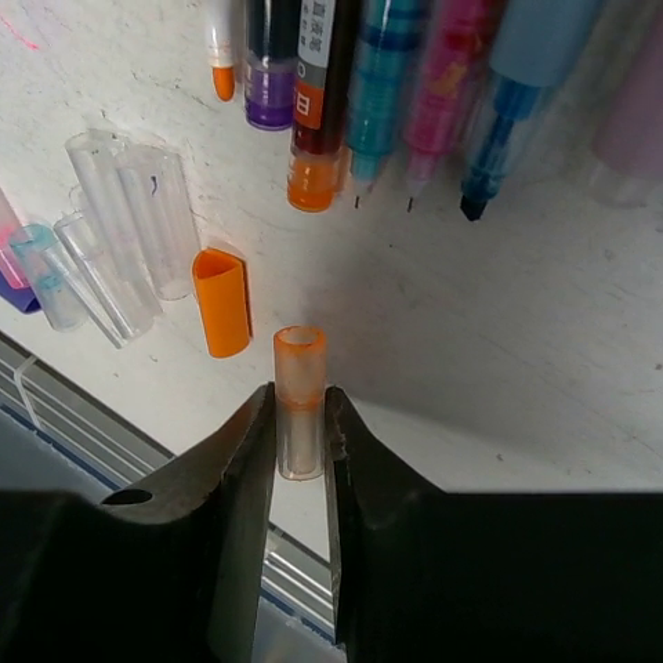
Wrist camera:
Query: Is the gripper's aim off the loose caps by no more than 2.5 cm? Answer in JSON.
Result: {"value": false}
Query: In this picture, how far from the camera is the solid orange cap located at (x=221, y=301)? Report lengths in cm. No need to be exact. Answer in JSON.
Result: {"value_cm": 14}
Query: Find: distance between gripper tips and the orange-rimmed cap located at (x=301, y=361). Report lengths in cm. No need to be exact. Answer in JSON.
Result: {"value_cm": 2}
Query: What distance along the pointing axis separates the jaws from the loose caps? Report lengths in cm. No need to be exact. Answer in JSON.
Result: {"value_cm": 3}
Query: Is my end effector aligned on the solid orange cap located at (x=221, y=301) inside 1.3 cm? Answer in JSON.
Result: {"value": false}
